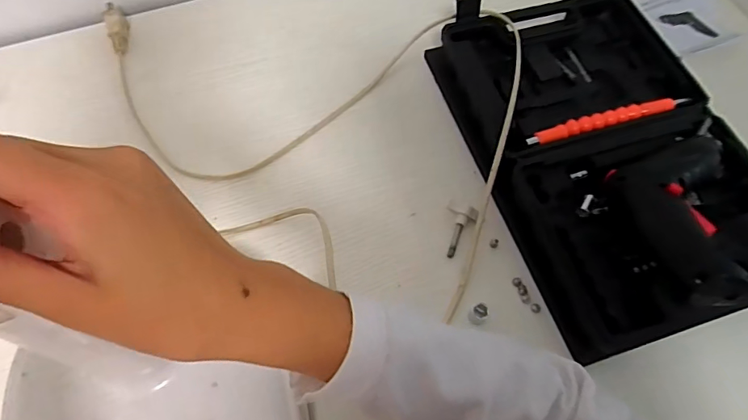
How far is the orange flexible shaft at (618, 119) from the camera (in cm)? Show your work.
Edge pixels: (526, 141), (687, 98)
Actual span ≈ 15.5 cm
Span in pixels = sqrt((687 - 526)^2 + (141 - 98)^2) = 167 px
Focal length ≈ 470 px
Depth = focal length * actual span / span in pixels = 470 * 15.5 / 167 = 43.6 cm
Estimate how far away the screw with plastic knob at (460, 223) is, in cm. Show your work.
Edge pixels: (452, 202), (451, 258)
Actual span ≈ 4.9 cm
Span in pixels = sqrt((452 - 451)^2 + (258 - 202)^2) = 56 px
Depth = focal length * actual span / span in pixels = 470 * 4.9 / 56 = 41.1 cm
